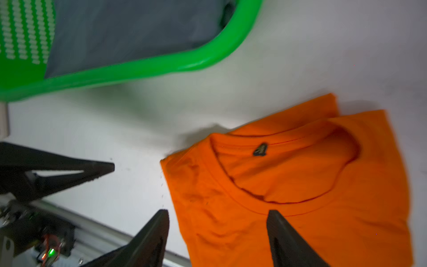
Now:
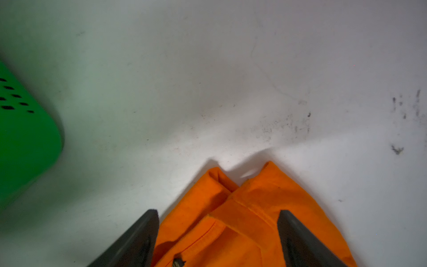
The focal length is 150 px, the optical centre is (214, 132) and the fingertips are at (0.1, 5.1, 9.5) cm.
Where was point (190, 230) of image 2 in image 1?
[290, 130]
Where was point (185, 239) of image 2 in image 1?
[277, 136]
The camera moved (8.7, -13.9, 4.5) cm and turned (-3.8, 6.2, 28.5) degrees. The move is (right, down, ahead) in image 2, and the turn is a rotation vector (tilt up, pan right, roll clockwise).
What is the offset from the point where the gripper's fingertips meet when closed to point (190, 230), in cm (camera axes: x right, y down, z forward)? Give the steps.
Match in image 1: (290, 130)
Lens distortion: small
Corrected for the turn = (290, 130) rotated by (3.8, -6.2, -28.5) degrees = (260, 90)
Parallax in y = 90 − 230 = -140 px
Pixels from centre = 90 − 132 = -42 px
Depth = (focal length × move down − pixels from centre × move ahead) ÷ parallax = (150 × (-13.9) − (-42) × 4.5) ÷ (-140) = (-2085 − (-189)) ÷ (-140) = -1896 ÷ (-140) = 13.5 cm
Right of the camera ≈ -2.2 cm
Down from the camera ≈ 8.2 cm
From the fingertips = (right, down, depth) − fingertips = (-2.2, 8.2, 13.5) − (0.1, 5.1, 9.5) = (-2.3, 3.1, 4.0) cm
Would the fingertips close on that exact spot? no
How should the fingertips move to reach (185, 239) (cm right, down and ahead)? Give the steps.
Match in image 1: (277, 136)
Lens distortion: small
Corrected for the turn = (277, 136) rotated by (3.8, -6.2, -28.5) degrees = (252, 101)
Parallax in y = 101 − 239 = -138 px
Pixels from centre = 101 − 132 = -31 px
Depth = (focal length × move down − pixels from centre × move ahead) ÷ parallax = (150 × (-13.9) − (-31) × 4.5) ÷ (-138) = (-2085 − (-139.5)) ÷ (-138) = -1945.5 ÷ (-138) = 14.1 cm
Right of the camera ≈ -2.8 cm
Down from the camera ≈ 9.4 cm
From the fingertips = (right, down, depth) − fingertips = (-2.8, 9.4, 14.1) − (0.1, 5.1, 9.5) = (-2.9, 4.3, 4.6) cm
Would the fingertips close on that exact spot? no
